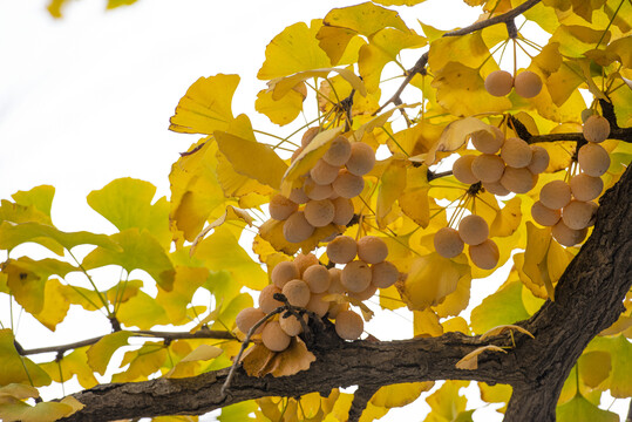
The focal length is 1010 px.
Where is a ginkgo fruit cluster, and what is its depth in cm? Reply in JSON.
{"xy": [577, 191], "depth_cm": 72.2}
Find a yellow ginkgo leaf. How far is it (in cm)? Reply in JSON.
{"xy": [205, 106], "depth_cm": 76.7}
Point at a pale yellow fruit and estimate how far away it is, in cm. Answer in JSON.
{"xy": [568, 235], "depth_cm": 74.8}
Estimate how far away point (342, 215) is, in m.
0.71
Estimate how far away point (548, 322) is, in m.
0.80
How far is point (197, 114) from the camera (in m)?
0.77
